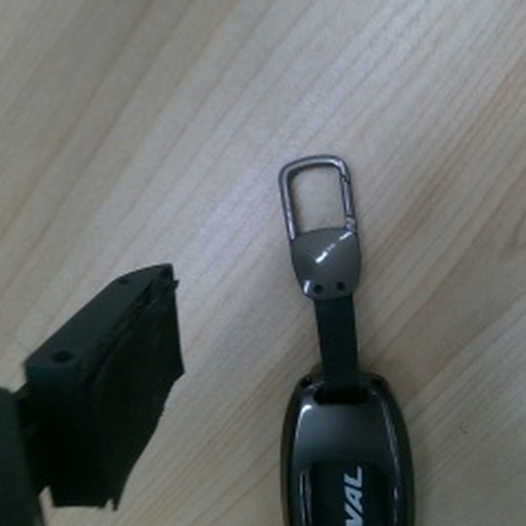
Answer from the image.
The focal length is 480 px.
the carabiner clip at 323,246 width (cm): 2.1
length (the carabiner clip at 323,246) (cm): 4.4
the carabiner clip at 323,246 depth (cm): 14.2
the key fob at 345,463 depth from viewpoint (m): 0.143
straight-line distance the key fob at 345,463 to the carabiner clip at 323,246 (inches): 2.6
